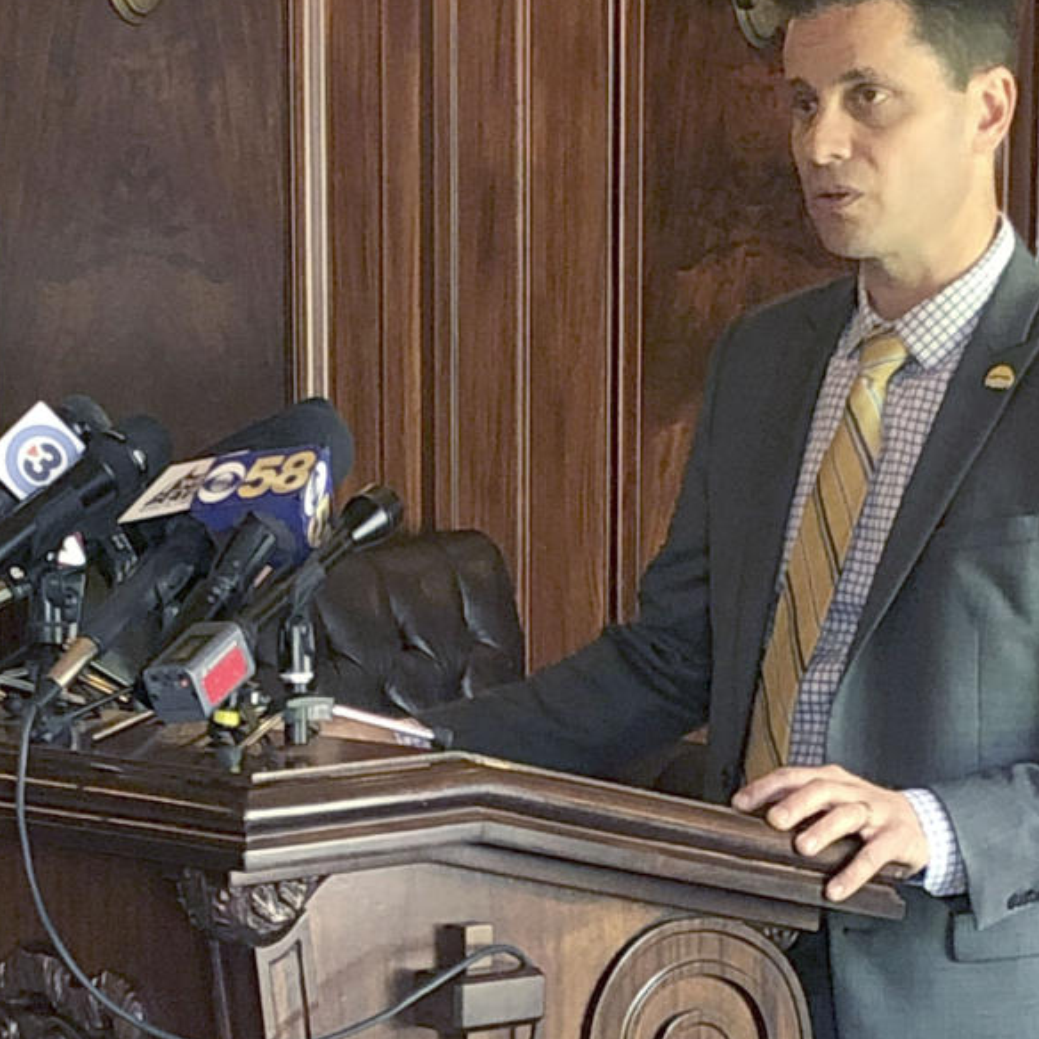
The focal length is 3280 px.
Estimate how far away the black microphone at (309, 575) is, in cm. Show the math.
Edge pixels: (243, 630), (396, 494)
True size across the view ≈ 14.9 cm
Apparent size = √((396 - 243)² + (630 - 494)²) = 205 px
Depth = focal length × true size / apparent size = 3280 × 14.9 / 205 = 238.4 cm
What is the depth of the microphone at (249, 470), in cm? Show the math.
Edge pixels: (121, 524), (340, 418)
True size across the view ≈ 17.2 cm
Apparent size = √((340 - 121)² + (524 - 418)²) = 243 px
Depth = focal length × true size / apparent size = 3280 × 17.2 / 243 = 232.2 cm
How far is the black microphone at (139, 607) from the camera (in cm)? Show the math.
Edge pixels: (187, 519), (62, 694)
True size across the view ≈ 15.2 cm
Apparent size = √((187 - 62)² + (694 - 519)²) = 215 px
Depth = focal length × true size / apparent size = 3280 × 15.2 / 215 = 231.9 cm
